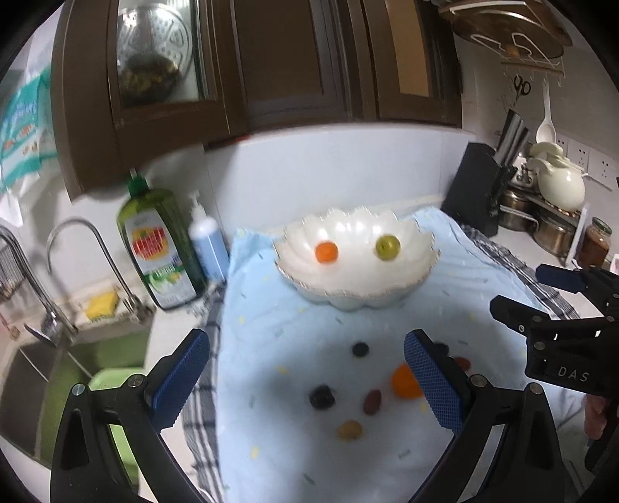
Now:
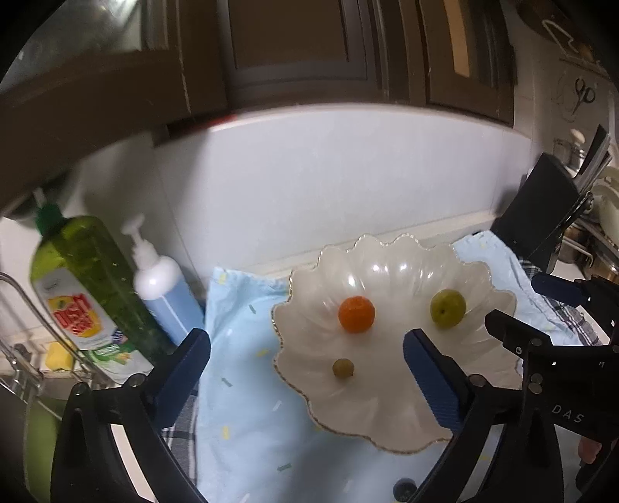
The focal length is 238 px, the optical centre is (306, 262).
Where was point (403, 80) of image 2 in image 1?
[360, 104]
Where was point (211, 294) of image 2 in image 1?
[234, 244]
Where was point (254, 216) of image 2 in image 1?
[263, 195]
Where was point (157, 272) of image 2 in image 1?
[204, 224]
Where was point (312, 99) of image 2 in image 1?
[297, 124]
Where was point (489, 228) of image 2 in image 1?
[438, 206]
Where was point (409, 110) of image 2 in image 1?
[358, 127]
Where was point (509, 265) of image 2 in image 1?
[449, 229]
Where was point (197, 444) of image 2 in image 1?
[222, 328]
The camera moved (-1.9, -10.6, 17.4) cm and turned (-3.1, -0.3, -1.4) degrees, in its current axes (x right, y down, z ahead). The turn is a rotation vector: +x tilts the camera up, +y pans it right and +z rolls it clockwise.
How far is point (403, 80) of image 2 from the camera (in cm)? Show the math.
Same point in image 1: (360, 104)
Lens distortion: too large to triangulate
Depth by eye ≈ 28.7 cm
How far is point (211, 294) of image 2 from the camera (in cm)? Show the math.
Same point in image 1: (234, 244)
Lens distortion: too large to triangulate
Depth by eye ≈ 28.9 cm
